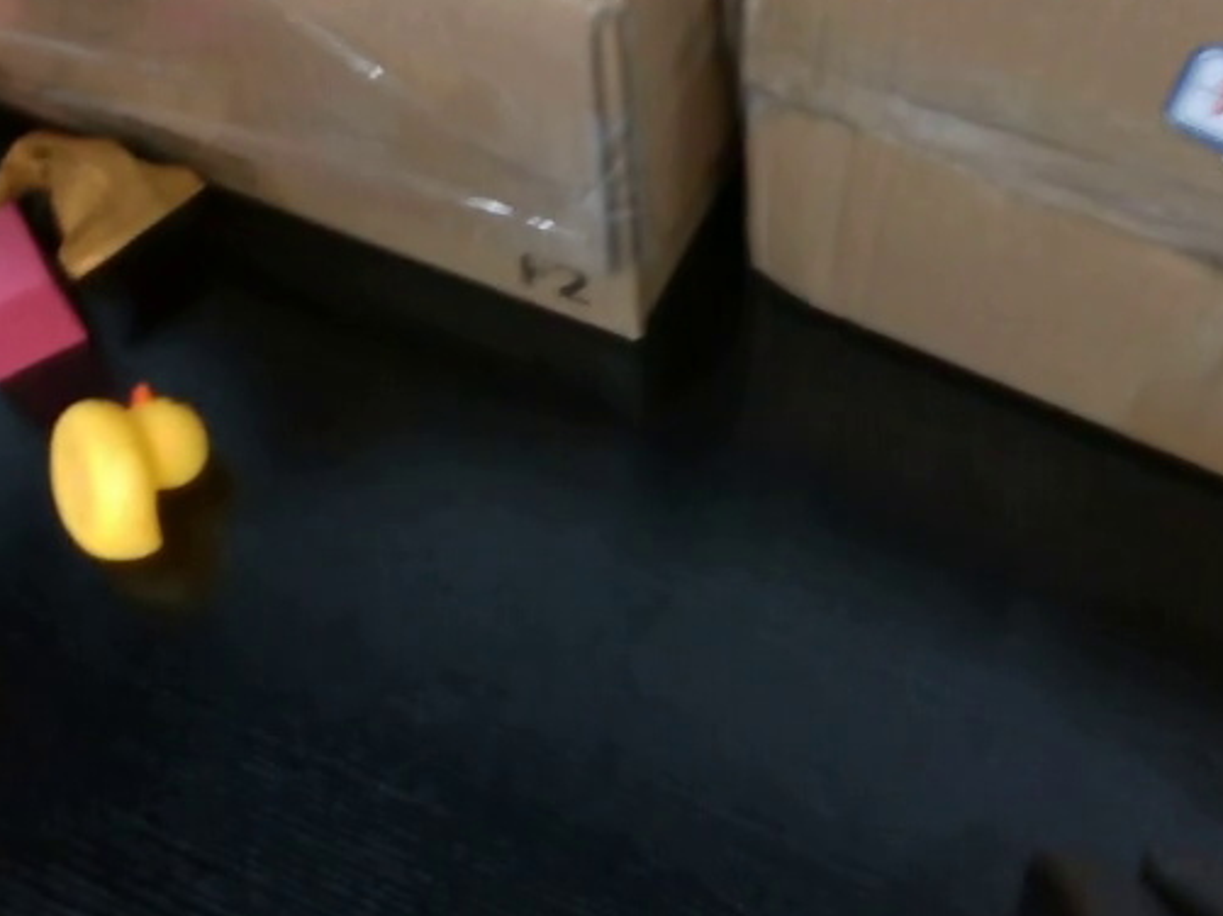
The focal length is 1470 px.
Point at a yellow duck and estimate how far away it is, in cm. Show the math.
Location: (115, 456)
Endpoints: (77, 541), (158, 397)
Apparent size = √((158 − 77)² + (541 − 397)²) = 165 px
Physical size ≈ 5.1 cm
Depth = focal length × physical size ÷ apparent size = 1470 × 5.1 ÷ 165 = 45.4 cm
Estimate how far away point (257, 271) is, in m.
0.515
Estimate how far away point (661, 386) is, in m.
0.470
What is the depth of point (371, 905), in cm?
40.8
